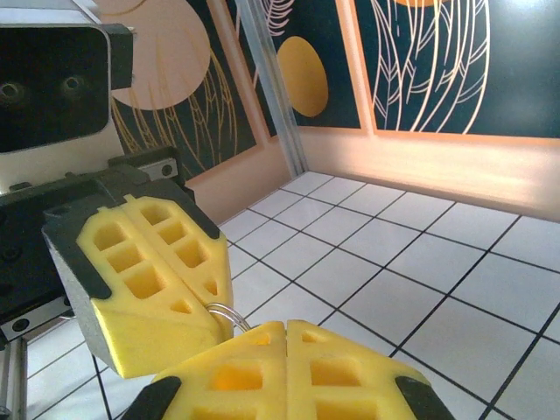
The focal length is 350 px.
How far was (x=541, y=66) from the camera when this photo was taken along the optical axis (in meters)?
0.430

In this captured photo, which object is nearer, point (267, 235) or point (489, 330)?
point (489, 330)

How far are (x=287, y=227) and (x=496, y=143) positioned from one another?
38.4cm

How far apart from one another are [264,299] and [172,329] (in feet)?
1.431

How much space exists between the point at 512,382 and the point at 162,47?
77.5cm

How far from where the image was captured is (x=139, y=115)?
2.308 ft

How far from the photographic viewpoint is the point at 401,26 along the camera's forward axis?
0.544m

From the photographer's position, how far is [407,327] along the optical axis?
16.19 inches

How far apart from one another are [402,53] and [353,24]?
110mm

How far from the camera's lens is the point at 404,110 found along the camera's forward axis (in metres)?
0.617

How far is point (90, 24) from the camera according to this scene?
0.105 metres

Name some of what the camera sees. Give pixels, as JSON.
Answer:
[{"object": "keyring", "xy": [226, 312]}]

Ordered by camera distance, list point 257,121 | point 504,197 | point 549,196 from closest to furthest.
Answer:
1. point 549,196
2. point 504,197
3. point 257,121

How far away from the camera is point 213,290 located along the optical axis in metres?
0.117

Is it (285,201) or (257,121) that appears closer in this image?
(285,201)

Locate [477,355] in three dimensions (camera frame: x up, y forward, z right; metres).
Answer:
(-0.148, 0.356, 0.205)

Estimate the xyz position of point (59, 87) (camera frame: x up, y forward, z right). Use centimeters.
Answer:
(4.1, 11.1, -7.1)

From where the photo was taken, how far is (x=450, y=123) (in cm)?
56.2
